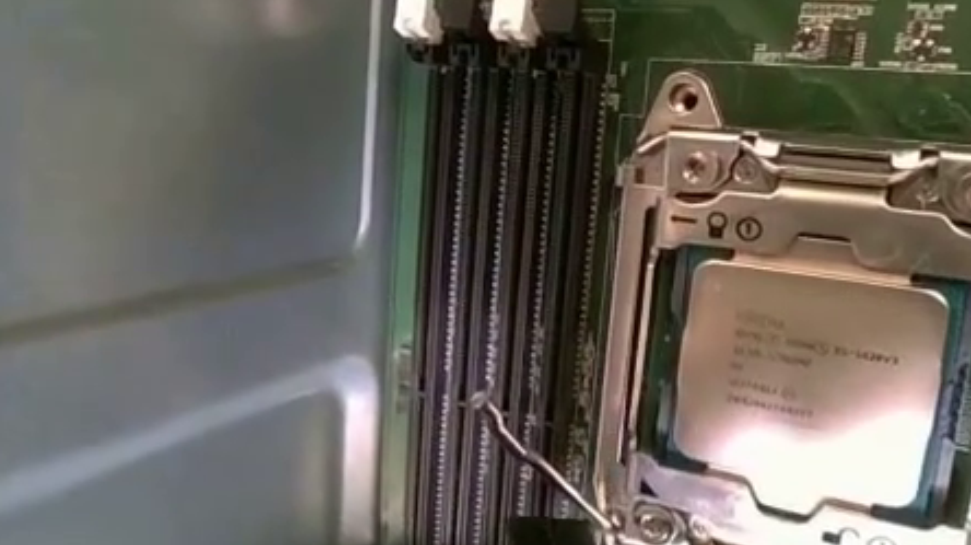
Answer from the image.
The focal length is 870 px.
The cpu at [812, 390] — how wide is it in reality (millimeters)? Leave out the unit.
43

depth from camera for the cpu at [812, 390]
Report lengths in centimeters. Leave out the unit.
14.9

